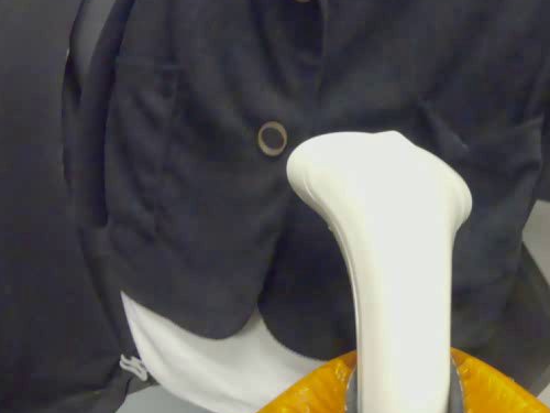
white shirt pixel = (213,366)
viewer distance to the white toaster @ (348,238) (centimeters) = not in the image
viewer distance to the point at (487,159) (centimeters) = 19
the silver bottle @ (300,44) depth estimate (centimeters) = not in this picture
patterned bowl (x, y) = no patterned bowl in view
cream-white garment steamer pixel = (395,283)
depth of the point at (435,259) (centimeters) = 11
